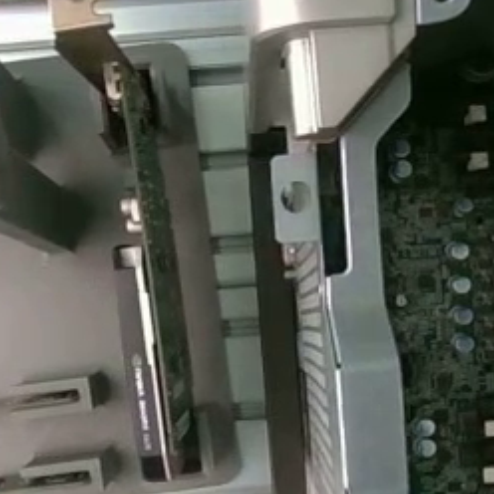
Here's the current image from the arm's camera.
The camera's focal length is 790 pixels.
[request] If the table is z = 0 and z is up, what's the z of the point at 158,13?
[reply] 0.000 m
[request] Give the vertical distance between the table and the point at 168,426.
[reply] 0.080 m
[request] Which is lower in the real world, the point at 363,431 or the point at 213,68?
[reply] The point at 213,68
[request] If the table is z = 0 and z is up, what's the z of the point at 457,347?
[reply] 0.026 m
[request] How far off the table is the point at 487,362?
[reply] 0.020 m
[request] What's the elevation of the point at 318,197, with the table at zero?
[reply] 0.154 m
